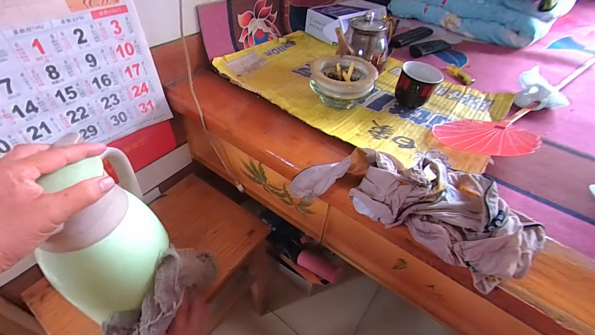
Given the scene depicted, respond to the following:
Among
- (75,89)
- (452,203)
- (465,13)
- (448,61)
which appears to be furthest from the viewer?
(465,13)

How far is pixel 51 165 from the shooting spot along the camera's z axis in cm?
25.2

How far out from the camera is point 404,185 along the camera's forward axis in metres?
0.300

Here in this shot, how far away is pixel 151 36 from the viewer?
45.5 centimetres

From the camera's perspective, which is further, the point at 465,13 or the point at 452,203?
the point at 465,13

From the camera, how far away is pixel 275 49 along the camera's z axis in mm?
639

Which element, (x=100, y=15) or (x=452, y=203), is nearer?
(x=452, y=203)

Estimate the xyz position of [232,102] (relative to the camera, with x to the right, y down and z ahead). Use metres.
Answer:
(-0.111, -0.111, 0.476)

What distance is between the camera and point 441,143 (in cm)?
44.9

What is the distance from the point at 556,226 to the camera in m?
0.345

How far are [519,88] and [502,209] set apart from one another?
472mm

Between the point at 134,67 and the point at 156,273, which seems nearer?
the point at 156,273

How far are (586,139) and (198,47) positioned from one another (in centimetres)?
70.5

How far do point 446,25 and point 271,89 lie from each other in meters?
0.653

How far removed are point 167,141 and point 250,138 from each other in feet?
0.743

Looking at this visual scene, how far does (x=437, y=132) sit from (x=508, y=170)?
11.5 cm

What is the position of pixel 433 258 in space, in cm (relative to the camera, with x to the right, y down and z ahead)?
(15.2, 10.1, 31.2)

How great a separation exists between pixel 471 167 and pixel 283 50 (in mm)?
457

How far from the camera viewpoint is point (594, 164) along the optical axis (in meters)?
0.441

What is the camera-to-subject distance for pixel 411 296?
424 millimetres

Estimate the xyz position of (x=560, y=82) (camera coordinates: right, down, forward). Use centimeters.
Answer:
(61.3, -19.8, 65.3)

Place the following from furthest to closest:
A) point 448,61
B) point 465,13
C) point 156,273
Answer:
point 465,13 > point 448,61 > point 156,273

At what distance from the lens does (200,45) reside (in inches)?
20.87
